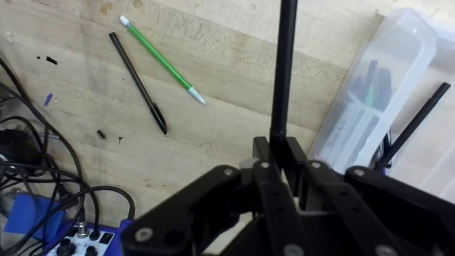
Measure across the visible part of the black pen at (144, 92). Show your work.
Real size ≈ 14.4 cm
Endpoints: (112, 32), (166, 131)
Apparent size = √((166 - 112)² + (131 - 32)²) = 113 px
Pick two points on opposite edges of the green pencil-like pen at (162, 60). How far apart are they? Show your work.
Real size ≈ 14.8 cm
Endpoints: (120, 17), (205, 105)
Apparent size = √((205 - 120)² + (105 - 17)²) = 122 px
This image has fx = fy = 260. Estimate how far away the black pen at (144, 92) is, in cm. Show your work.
Distance = focal length × real size / apparent size = 260 × 14.4 / 113 = 33.1 cm
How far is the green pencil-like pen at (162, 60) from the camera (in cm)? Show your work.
Distance = focal length × real size / apparent size = 260 × 14.8 / 122 = 31.5 cm
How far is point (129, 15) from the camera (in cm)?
31.7
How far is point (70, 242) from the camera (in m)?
0.423
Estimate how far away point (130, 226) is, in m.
0.086
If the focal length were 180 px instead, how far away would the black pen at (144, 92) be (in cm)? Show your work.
Distance = focal length × real size / apparent size = 180 × 14.4 / 113 = 22.9 cm
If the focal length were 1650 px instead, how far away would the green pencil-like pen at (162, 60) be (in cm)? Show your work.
Distance = focal length × real size / apparent size = 1650 × 14.8 / 122 = 200.2 cm
